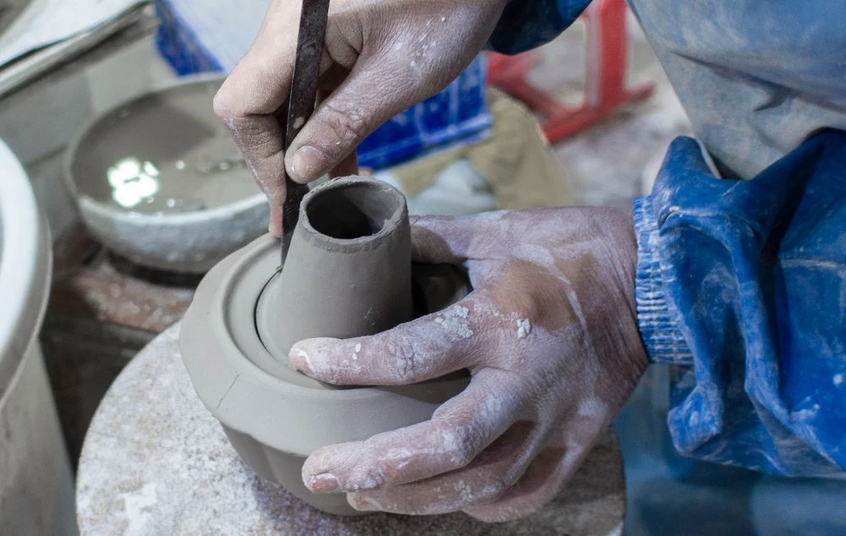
closest to cam between the potter's wheel and the white ceramic object located at (171, 149)? Answer in a sentence. The potter's wheel and the white ceramic object located at (171, 149) differ in depth, and the closer of them is the potter's wheel.
Estimate the physical length of the blue sleeve cuff located at (654, 293) from the picture. Give it in inches. Answer in a sentence. The real-world length of the blue sleeve cuff located at (654, 293) comes to approximately 3.3 inches.
Sanity check: how long is the potter's wheel really (inches)? Tell me briefly. At its longest, the potter's wheel measures roughly 10.9 inches.
Width across the unfired clay vessel, please. Give it in inches. Tell me briefly. The unfired clay vessel has a width of 5.6 inches.
The unfired clay vessel — depth (inches)? Answer in a sentence. Measured from the camera, the unfired clay vessel is 19.8 inches away.
